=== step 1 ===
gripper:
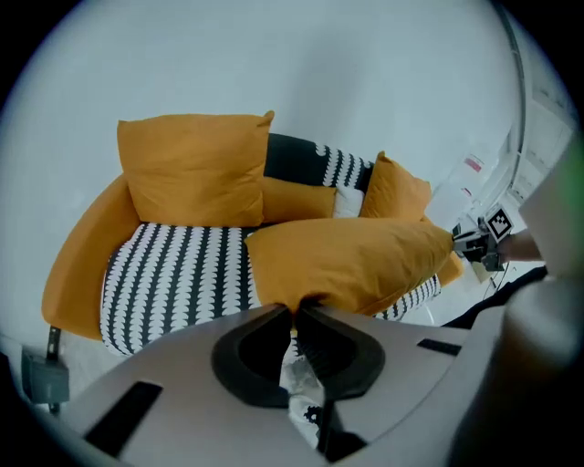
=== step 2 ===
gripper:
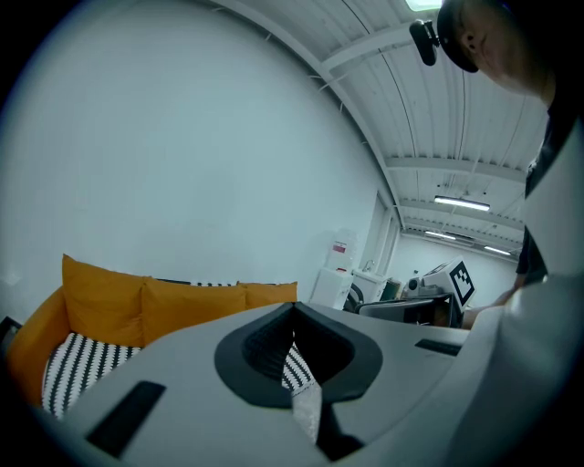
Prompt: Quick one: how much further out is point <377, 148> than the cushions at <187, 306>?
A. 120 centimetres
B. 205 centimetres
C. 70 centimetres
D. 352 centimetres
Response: A

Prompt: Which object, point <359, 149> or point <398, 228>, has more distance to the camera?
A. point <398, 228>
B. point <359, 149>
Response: A

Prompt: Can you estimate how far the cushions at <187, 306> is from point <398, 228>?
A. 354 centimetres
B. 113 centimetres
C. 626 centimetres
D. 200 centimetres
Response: C

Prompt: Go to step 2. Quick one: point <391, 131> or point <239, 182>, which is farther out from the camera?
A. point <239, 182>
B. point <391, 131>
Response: B

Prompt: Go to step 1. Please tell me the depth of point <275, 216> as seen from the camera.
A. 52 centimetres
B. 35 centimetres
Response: A

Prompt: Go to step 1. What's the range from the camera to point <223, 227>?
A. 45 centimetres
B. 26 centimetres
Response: A

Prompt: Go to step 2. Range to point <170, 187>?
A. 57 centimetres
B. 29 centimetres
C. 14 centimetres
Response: A

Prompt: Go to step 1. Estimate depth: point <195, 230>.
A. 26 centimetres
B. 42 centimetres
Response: B

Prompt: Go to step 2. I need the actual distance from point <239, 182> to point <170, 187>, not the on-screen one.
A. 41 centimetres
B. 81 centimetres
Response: A

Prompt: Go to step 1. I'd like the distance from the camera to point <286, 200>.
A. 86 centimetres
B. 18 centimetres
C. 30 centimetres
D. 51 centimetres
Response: D

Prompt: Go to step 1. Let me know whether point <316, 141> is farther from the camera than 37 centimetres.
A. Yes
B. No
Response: A

